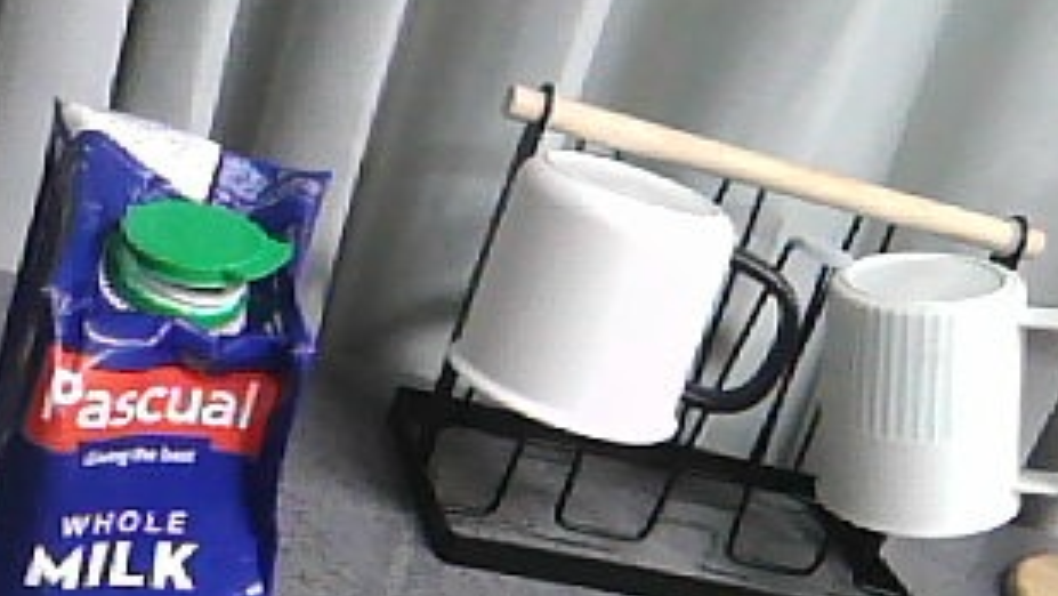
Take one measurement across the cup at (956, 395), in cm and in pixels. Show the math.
True size ≈ 11.3 cm
Endpoints: (944, 536), (969, 259)
Apparent size = √((969 - 944)² + (536 - 259)²) = 278 px
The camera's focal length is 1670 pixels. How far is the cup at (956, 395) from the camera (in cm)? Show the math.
Depth = focal length × true size / apparent size = 1670 × 11.3 / 278 = 67.9 cm
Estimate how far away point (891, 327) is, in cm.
66.2
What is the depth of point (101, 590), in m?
0.349
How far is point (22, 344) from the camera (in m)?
0.353
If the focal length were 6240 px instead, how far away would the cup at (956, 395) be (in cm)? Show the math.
Depth = focal length × true size / apparent size = 6240 × 11.3 / 278 = 253.6 cm
